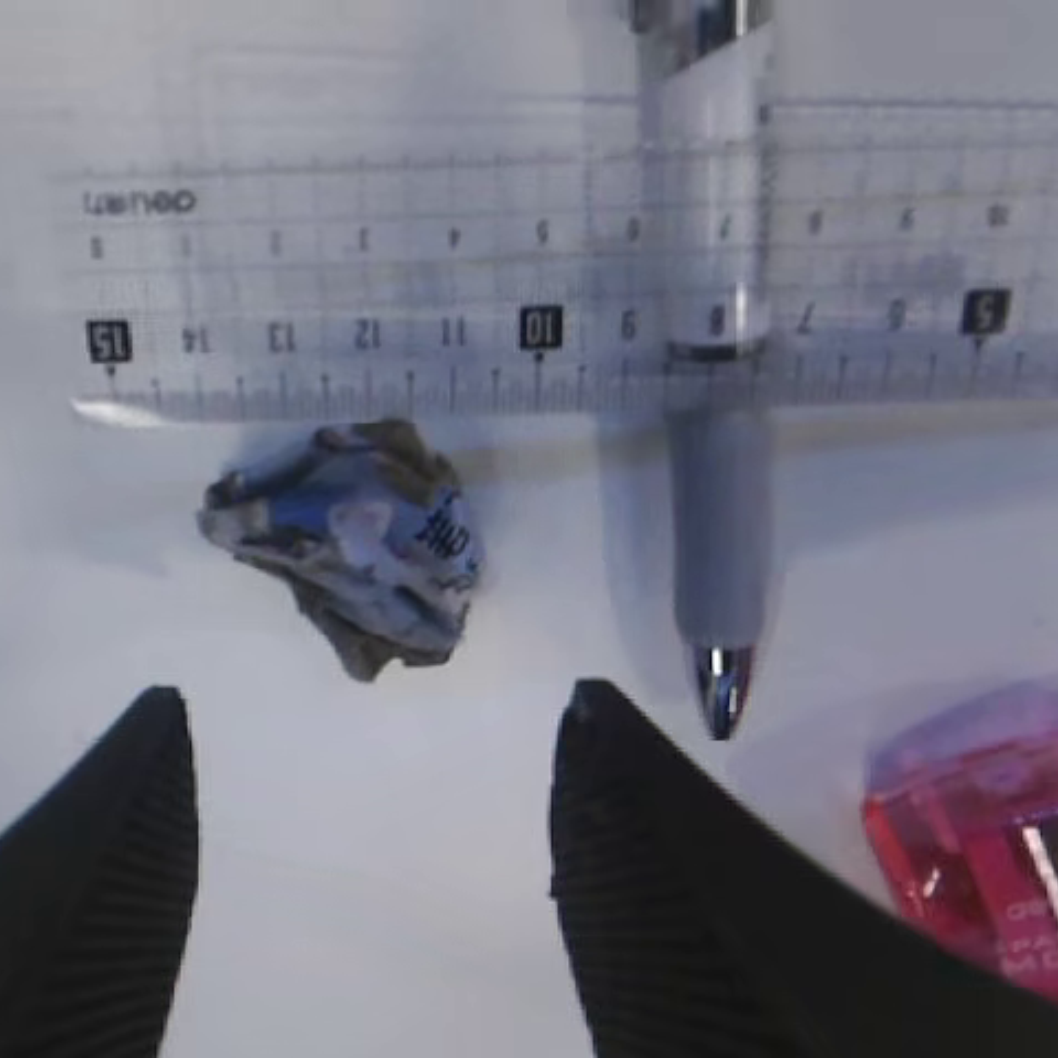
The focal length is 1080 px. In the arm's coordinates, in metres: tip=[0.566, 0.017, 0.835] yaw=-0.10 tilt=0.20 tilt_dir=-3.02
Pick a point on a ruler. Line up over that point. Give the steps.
Ruler: at (419, 285)
Spot straight below the gripper: (388, 636)
Gap right in the image ≈ 0.001 m
Gap up in the image ≈ 0.040 m
Image right, in the arm's axes = (cos(yaw), sin(yaw)) = (cos(-0.10), sin(-0.10)) = (0.995, -0.100)
Image up, in the arm's axes = (-sin(yaw), cos(yaw)) = (0.100, 0.995)
Move = gap right × image right + gap up × image up = 0.001 × (0.995, -0.100) + 0.040 × (0.100, 0.995) = (0.005, 0.040) m
Goal = tip + move = (0.566, 0.017) + (0.005, 0.040) = (0.571, 0.057) m
Distance to move = √(0.005² + 0.040²) = 0.040 m
Lined up already (within 0.02 m)? 0.040 ≥ 0.02, so no
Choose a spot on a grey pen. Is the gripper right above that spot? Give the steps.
Grey pen: at (708, 49)
Spot straight below the gripper: (388, 636)
Gap right in the image ≈ 0.031 m
Gap up in the image ≈ 0.066 m
Image right, in the arm's axes = (cos(yaw), sin(yaw)) = (cos(-0.10), sin(-0.10)) = (0.995, -0.100)
Image up, in the arm's axes = (-sin(yaw), cos(yaw)) = (0.100, 0.995)
Move = gap right × image right + gap up × image up = 0.031 × (0.995, -0.100) + 0.066 × (0.100, 0.995) = (0.037, 0.063) m
Goal = tip + move = (0.566, 0.017) + (0.037, 0.063) = (0.603, 0.080) m
Distance to move = √(0.037² + 0.063²) = 0.073 m
Lined up (within 0.02 m)? 0.073 ≥ 0.02, so no
